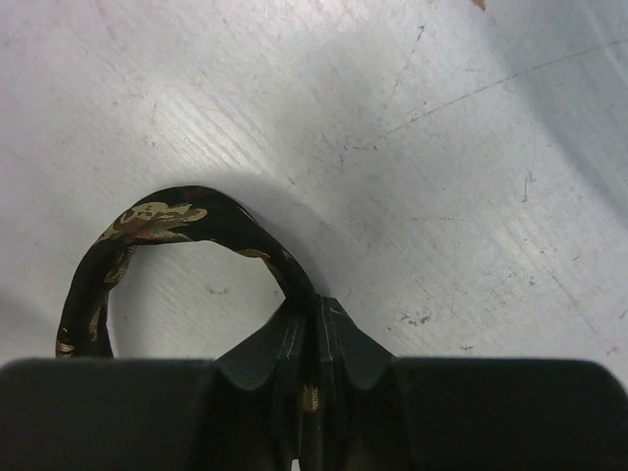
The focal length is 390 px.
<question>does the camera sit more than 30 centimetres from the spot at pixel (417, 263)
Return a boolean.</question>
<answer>False</answer>
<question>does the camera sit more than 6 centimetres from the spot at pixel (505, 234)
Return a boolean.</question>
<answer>True</answer>
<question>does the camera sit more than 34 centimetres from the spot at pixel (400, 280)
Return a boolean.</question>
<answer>False</answer>
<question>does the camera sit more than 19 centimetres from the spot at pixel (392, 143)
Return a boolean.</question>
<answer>False</answer>
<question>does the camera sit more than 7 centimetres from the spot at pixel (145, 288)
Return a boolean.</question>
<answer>True</answer>
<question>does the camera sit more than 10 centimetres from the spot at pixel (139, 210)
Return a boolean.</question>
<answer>True</answer>
